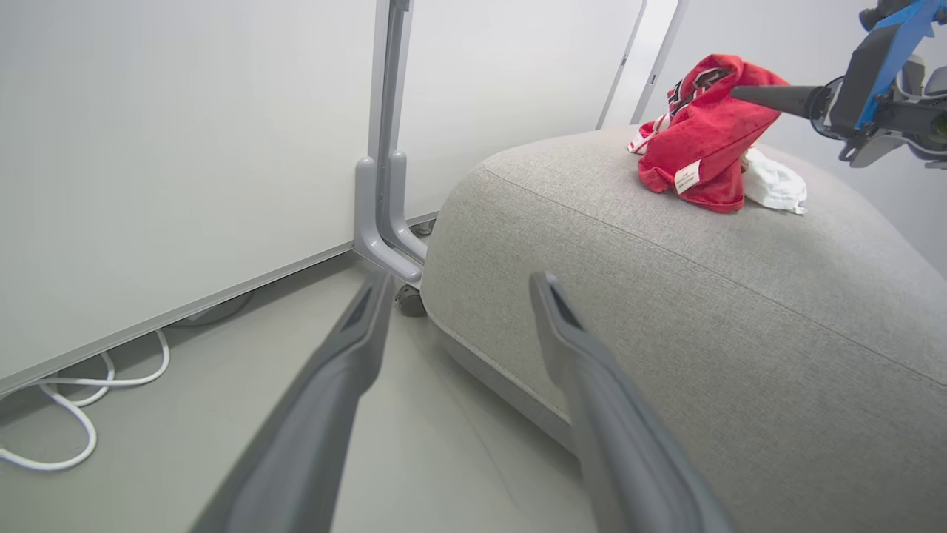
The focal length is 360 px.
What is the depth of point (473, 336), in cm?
45.7
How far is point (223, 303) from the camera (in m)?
0.60
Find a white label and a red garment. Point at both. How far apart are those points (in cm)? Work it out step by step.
White label: at (686, 177), depth ≈ 34.2 cm
Red garment: at (703, 133), depth ≈ 33.5 cm
Offset across the image ≈ 4.2 cm
Depth offset = 34.2 - 33.5 = 0.7 cm
Distance = √(offset across the image² + depth offset²) = √(4.2² + 0.7²) = 4.3 cm
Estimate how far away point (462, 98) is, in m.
0.75
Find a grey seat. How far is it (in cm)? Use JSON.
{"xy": [665, 311], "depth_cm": 30.7}
